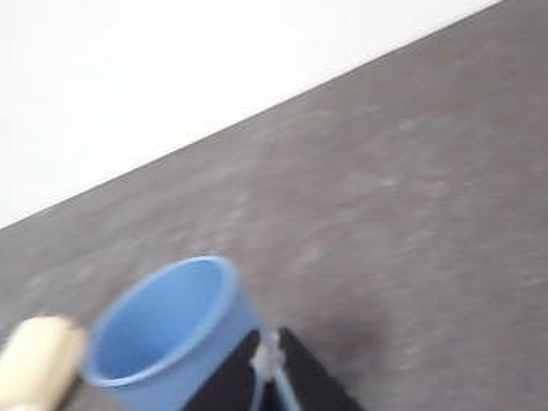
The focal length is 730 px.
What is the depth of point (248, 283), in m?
0.54
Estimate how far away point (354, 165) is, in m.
0.60
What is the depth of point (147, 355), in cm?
37.7
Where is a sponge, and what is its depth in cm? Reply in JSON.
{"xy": [34, 368], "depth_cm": 52.5}
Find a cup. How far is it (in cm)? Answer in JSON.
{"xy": [167, 337], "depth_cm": 38.4}
